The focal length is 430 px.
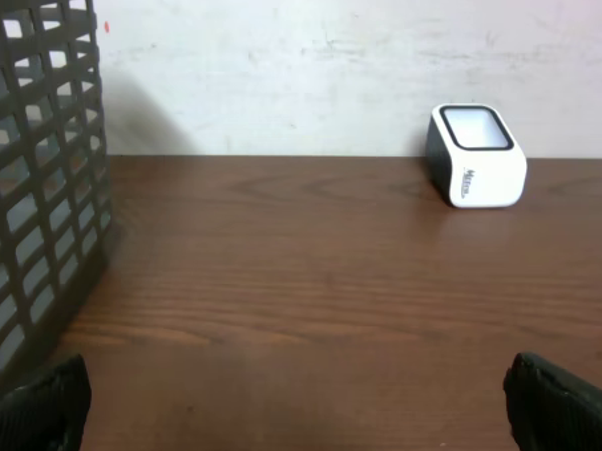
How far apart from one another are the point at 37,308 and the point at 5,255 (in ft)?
0.222

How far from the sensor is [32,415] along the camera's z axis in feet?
0.259

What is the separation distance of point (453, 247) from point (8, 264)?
1.217 ft

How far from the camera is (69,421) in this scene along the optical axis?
0.090 meters

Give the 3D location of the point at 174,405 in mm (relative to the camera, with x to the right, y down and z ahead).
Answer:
(-81, 115, 273)

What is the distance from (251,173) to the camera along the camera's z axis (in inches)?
22.06

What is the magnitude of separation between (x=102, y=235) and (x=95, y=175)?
0.060 meters

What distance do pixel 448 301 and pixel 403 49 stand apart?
0.342m

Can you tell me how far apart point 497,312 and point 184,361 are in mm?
250

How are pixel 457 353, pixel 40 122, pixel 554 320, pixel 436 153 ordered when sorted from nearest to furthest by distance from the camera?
1. pixel 40 122
2. pixel 457 353
3. pixel 554 320
4. pixel 436 153

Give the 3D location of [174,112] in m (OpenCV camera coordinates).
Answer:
(-0.169, -0.152, 0.575)

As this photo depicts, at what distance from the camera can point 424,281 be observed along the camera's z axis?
0.384 m

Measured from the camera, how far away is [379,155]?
0.621 meters

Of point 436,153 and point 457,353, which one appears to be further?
point 436,153

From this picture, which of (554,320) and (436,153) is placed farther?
(436,153)

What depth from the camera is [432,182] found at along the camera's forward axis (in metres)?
0.553

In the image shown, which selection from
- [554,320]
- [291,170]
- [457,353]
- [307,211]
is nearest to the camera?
[457,353]

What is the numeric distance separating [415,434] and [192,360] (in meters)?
0.156

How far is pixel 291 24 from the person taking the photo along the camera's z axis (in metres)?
0.527

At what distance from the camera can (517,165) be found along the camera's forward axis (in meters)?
0.478

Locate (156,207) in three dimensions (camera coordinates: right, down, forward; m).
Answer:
(-0.163, -0.020, 0.481)

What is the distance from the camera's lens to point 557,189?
548mm

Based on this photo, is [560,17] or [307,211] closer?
[307,211]
